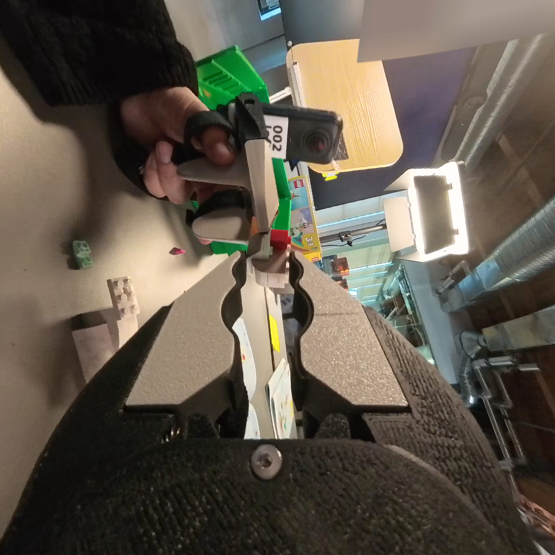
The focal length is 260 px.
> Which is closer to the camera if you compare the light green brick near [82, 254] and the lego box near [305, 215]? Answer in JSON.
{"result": "light green brick"}
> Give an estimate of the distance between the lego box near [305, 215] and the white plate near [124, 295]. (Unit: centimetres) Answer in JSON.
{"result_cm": 46.1}
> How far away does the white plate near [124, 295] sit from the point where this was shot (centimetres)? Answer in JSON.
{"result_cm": 15.0}
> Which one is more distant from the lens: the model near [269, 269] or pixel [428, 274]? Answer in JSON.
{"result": "pixel [428, 274]"}
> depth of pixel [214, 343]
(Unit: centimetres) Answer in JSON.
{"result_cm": 8.0}
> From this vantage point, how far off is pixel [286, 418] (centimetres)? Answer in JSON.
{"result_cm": 56.8}
